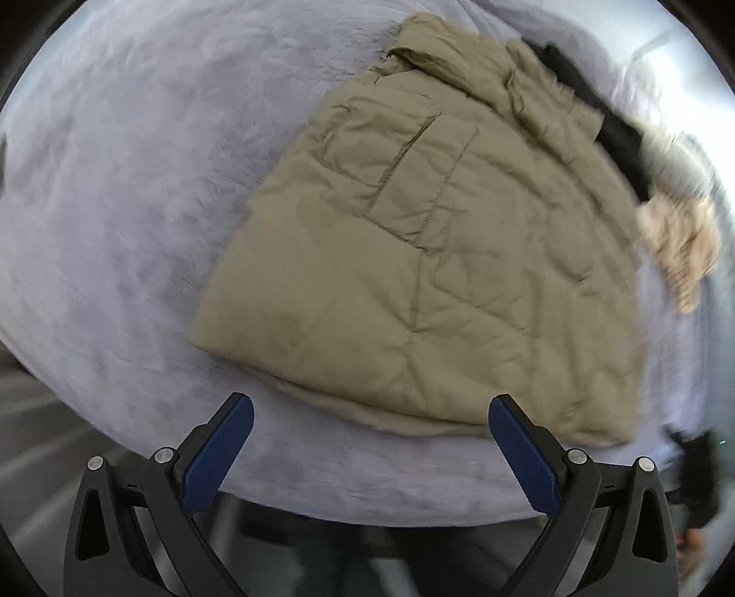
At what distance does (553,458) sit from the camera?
61mm

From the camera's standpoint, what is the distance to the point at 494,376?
0.613 feet

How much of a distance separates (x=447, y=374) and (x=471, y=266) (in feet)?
0.26

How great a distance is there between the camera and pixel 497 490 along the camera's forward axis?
20.9 centimetres

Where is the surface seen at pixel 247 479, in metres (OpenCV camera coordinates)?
(-0.078, 0.110, 0.152)

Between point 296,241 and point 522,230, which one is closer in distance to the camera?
point 296,241

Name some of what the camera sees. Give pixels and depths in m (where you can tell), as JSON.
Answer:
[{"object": "purple blanket", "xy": [114, 192]}, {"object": "tan quilted jacket", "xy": [428, 257], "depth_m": 0.182}]

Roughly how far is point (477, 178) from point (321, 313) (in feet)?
0.57

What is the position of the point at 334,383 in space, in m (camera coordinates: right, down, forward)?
(-0.018, 0.040, 0.156)

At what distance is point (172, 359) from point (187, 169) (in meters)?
0.14

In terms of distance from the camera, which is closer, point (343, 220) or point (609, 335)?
point (343, 220)

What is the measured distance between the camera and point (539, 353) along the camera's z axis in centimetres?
20.4

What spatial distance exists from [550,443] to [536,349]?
0.16 meters

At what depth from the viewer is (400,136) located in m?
0.19

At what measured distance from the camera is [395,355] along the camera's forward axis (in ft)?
0.54

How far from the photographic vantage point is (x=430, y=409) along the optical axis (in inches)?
6.71

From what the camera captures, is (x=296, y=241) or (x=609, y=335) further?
(x=609, y=335)

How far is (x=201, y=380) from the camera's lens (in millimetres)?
153
